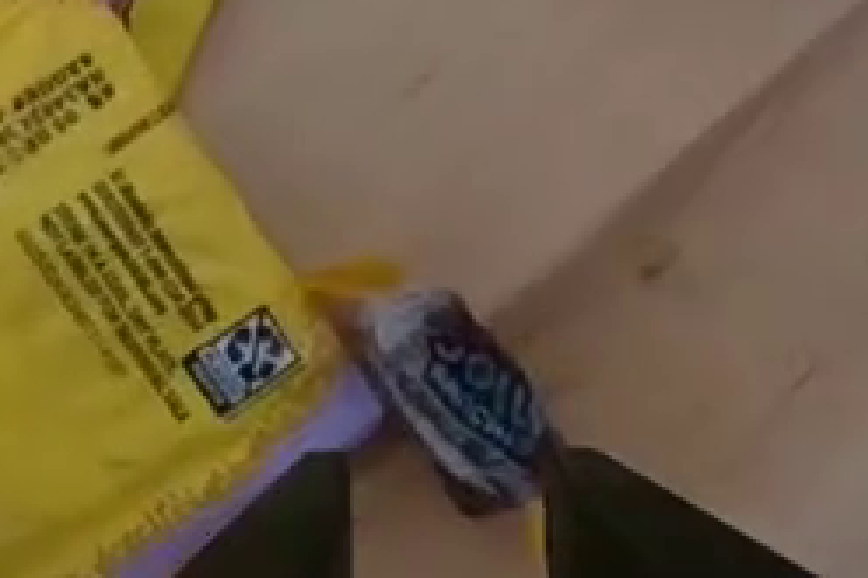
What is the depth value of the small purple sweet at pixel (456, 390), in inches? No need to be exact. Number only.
5
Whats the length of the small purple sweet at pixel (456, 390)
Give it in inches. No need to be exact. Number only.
1
